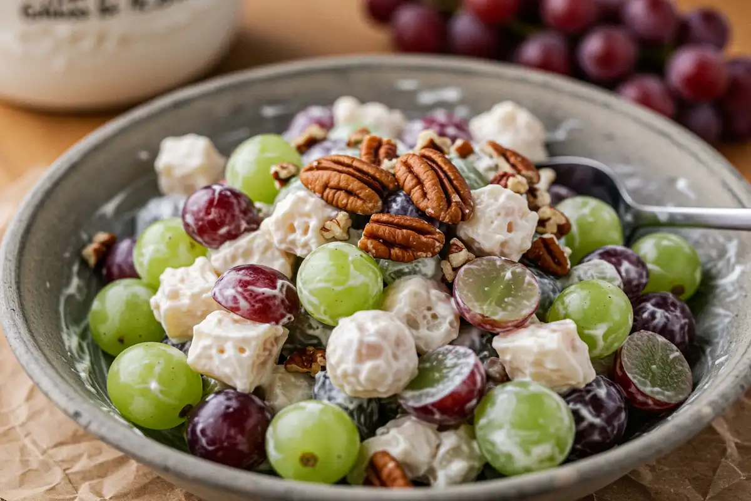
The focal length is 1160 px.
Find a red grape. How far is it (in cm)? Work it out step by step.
Location: (258, 294)
Edge pixels: (216, 282), (300, 307)
Apparent span = sqrt((300 - 216)^2 + (307 - 282)^2) = 88 px
Actual span: about 2.1 cm
Distance from the camera = focal length * actual span / apparent span = 1160 * 2.1 / 88 = 27.7 cm
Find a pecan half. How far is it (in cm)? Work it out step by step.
Location: (348, 183)
Edge pixels: (300, 172), (395, 188)
Apparent span = sqrt((395 - 300)^2 + (188 - 172)^2) = 96 px
Actual span: about 2.5 cm
Distance from the camera = focal length * actual span / apparent span = 1160 * 2.5 / 96 = 30.2 cm
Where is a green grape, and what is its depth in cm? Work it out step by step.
Location: (523, 428)
Edge pixels: (474, 418), (573, 437)
Apparent span = sqrt((573 - 474)^2 + (437 - 418)^2) = 101 px
Actual span: about 2.3 cm
Distance from the camera = focal length * actual span / apparent span = 1160 * 2.3 / 101 = 26.4 cm
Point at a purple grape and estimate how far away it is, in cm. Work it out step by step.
Location: (229, 429)
Edge pixels: (185, 426), (265, 431)
Apparent span = sqrt((265 - 185)^2 + (431 - 426)^2) = 80 px
Actual span: about 1.9 cm
Distance from the camera = focal length * actual span / apparent span = 1160 * 1.9 / 80 = 27.6 cm
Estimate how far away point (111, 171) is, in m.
0.36
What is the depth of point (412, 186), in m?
0.30
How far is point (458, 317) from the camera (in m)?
0.29
